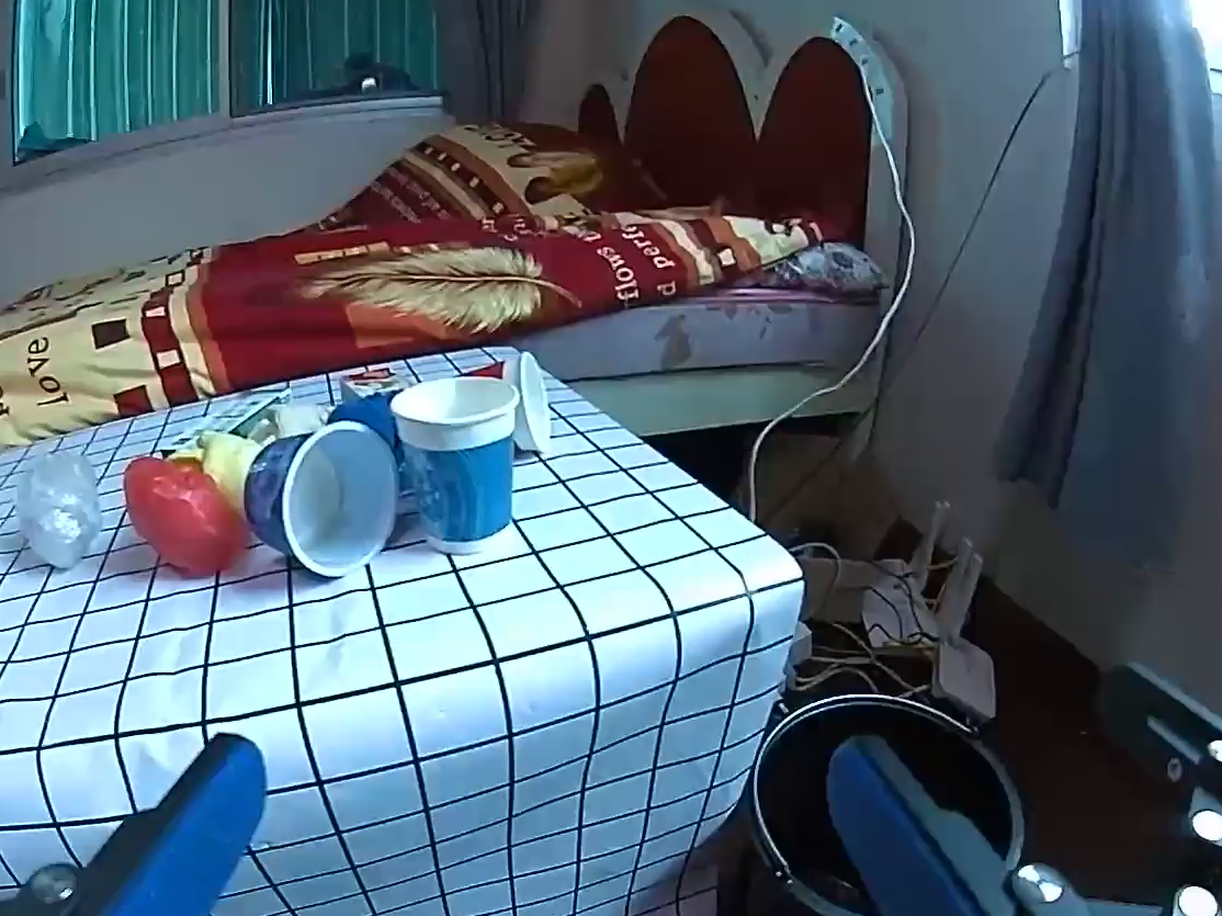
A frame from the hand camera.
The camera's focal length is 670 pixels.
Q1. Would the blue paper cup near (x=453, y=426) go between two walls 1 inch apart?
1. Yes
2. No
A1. 2

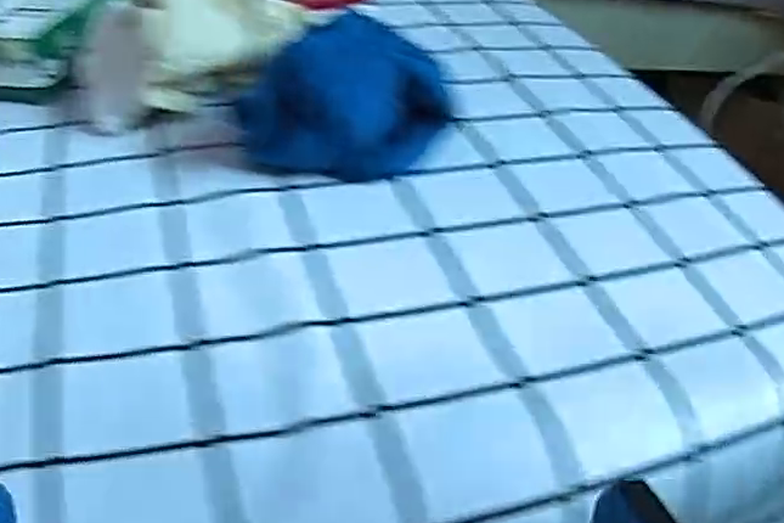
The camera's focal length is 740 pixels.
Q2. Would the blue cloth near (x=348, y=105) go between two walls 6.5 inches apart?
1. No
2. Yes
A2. 2

